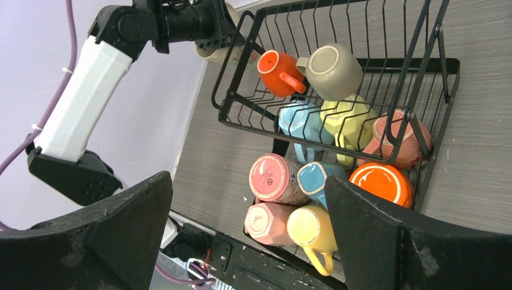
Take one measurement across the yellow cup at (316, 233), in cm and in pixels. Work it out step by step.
Real span ≈ 10.1 cm
Edges: (296, 209), (333, 254)
Span in pixels = √((333 − 296)² + (254 − 209)²) = 58 px
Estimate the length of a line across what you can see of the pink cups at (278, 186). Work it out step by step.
Real span ≈ 8.3 cm
Edges: (277, 203), (281, 156)
Span in pixels = √((281 − 277)² + (203 − 156)²) = 47 px
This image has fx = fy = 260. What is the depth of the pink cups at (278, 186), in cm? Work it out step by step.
Depth = focal length × real span / span in pixels = 260 × 8.3 / 47 = 45.9 cm
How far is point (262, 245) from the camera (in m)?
0.54
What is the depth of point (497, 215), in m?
0.37
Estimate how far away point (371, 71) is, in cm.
54.0
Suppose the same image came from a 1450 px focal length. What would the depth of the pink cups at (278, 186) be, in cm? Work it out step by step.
Depth = focal length × real span / span in pixels = 1450 × 8.3 / 47 = 256.1 cm
